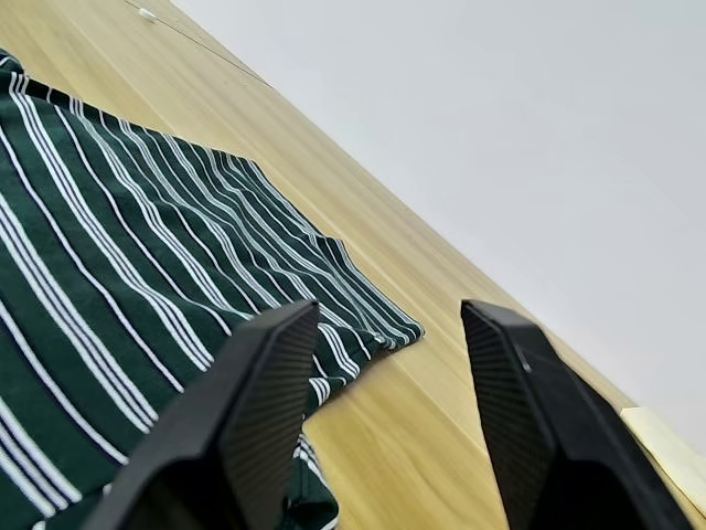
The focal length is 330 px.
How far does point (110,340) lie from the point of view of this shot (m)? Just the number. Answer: 0.15
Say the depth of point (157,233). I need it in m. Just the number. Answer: 0.22
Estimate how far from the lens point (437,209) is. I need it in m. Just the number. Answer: 0.63
